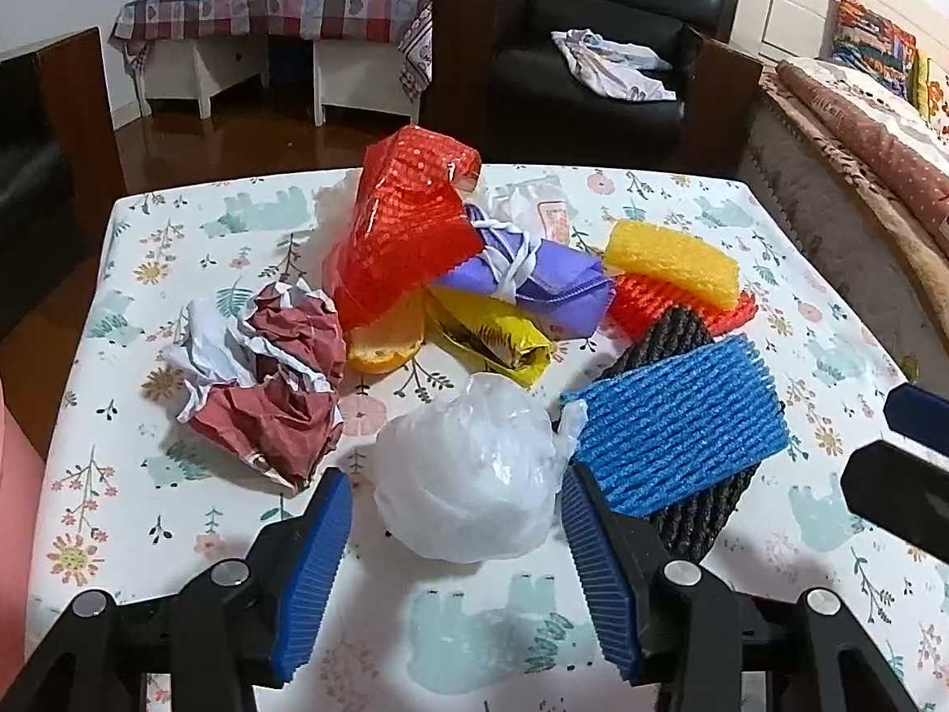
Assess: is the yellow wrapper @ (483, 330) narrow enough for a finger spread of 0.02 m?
Nope

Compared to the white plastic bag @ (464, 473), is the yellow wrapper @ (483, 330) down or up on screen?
Up

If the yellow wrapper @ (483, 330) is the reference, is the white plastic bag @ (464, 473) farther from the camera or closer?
Closer

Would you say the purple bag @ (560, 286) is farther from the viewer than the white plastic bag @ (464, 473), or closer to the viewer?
Farther

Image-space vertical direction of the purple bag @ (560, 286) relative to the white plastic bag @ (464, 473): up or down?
Up

